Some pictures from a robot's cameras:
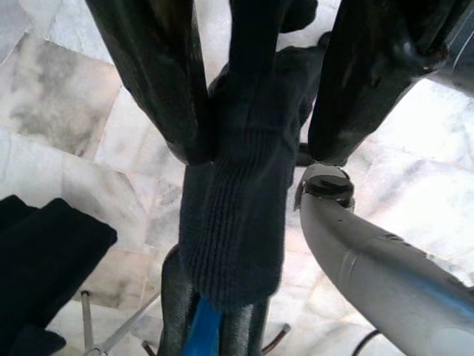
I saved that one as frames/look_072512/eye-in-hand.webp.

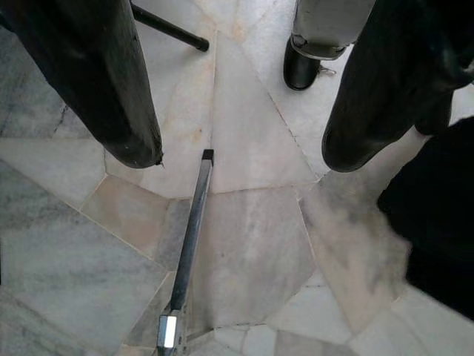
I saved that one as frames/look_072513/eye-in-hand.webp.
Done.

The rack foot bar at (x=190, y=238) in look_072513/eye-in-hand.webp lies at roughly 44 centimeters from the camera.
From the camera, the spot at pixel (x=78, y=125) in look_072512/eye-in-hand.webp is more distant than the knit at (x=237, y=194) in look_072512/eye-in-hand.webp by 79 centimeters.
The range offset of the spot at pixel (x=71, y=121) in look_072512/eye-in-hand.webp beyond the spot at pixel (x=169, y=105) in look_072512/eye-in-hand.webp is 79 centimeters.
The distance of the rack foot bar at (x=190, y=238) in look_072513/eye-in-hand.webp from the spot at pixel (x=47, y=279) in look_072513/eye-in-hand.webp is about 49 centimeters.
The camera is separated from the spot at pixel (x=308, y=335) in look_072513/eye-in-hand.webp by 66 centimeters.
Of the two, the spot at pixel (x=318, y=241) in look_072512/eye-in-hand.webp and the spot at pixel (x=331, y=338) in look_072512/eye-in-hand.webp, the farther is the spot at pixel (x=331, y=338) in look_072512/eye-in-hand.webp.
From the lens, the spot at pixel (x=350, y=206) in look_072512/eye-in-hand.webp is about 46 centimeters away.
